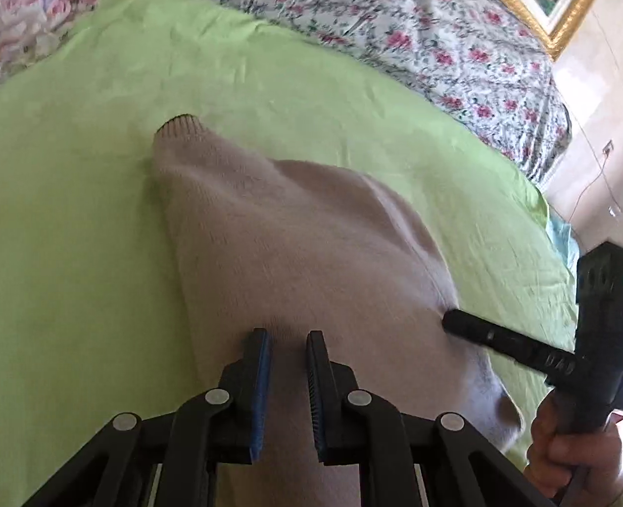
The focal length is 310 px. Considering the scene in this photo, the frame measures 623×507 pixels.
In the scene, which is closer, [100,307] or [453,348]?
[100,307]

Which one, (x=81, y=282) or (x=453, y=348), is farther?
(x=453, y=348)

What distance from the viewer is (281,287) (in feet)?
0.48

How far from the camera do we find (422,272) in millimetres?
220

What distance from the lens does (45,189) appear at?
15.5 cm

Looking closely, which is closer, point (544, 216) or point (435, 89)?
point (435, 89)

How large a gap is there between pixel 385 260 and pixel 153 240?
15.6 cm

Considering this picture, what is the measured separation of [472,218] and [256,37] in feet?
1.49

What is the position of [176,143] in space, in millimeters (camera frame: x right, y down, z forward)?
(-91, -76, 185)

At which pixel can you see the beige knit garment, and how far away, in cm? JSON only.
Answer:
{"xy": [289, 244], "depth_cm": 16.9}

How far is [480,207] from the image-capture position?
1.643ft

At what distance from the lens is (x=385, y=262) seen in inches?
7.92

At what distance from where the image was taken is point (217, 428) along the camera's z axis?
0.215 feet

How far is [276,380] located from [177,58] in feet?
1.31

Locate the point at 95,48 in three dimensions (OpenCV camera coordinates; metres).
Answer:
(-0.270, -0.269, 0.252)

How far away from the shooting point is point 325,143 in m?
0.37

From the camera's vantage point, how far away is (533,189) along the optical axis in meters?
0.74

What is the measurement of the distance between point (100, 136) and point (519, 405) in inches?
19.95
